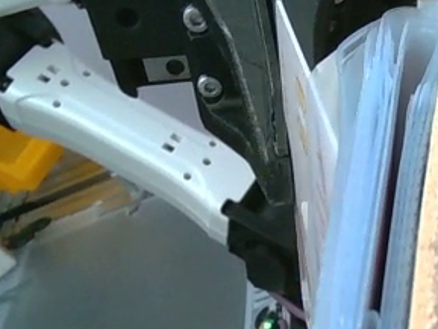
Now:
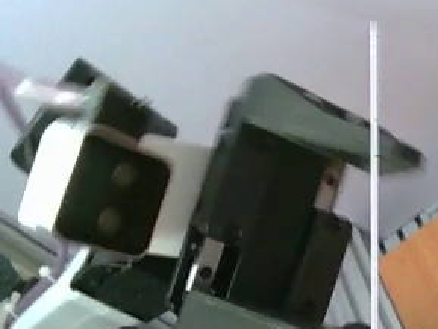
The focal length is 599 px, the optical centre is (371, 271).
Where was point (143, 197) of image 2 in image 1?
moved
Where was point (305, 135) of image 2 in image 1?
out of view
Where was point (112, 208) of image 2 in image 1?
moved
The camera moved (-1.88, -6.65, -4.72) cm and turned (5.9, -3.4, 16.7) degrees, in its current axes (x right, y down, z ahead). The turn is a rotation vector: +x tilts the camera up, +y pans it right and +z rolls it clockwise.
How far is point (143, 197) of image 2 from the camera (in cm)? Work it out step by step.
Same point in image 1: it moved, so can't triangulate
Depth: about 22.6 cm
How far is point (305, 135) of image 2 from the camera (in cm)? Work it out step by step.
Same point in image 1: out of view, so can't triangulate
Depth: about 21.9 cm
